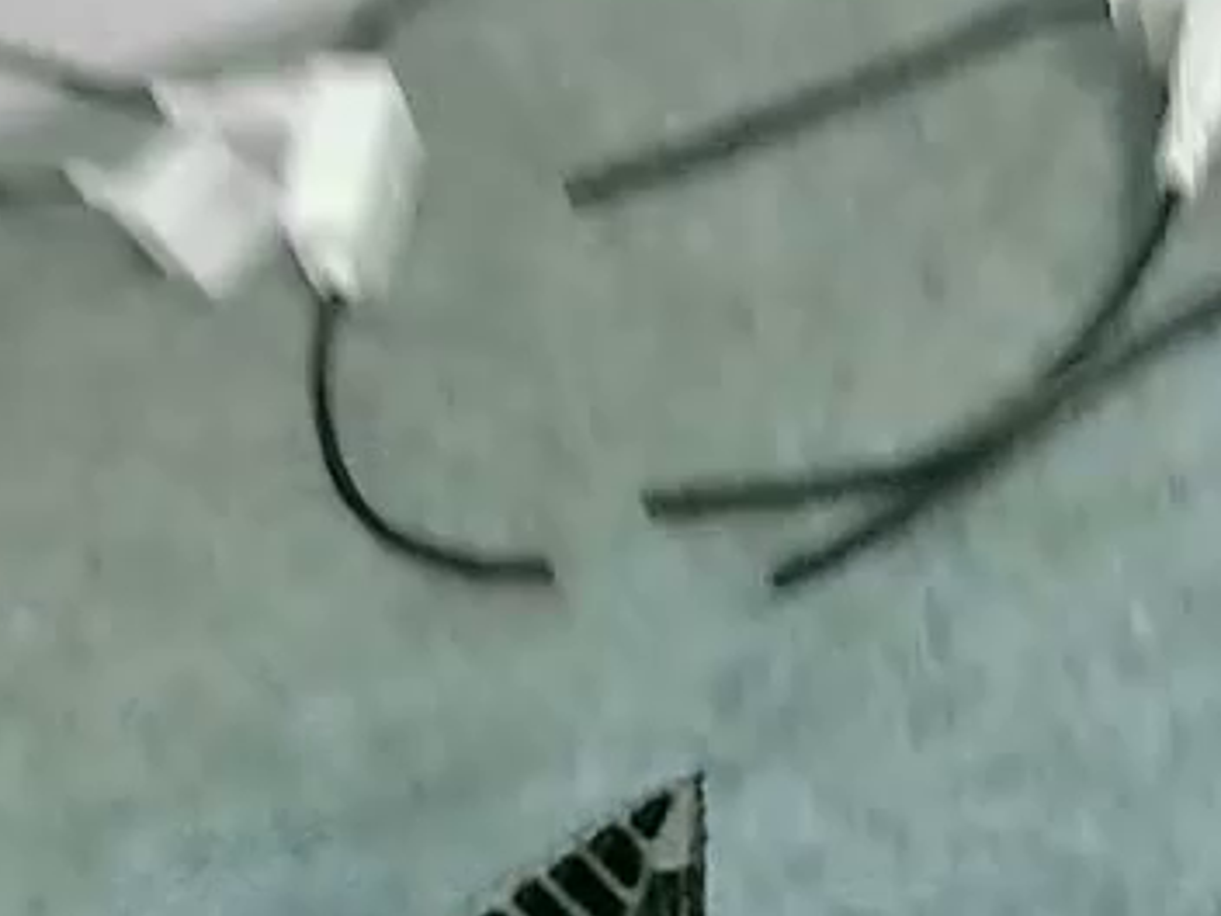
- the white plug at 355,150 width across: 3.3 cm.
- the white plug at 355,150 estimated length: 6.0 cm.
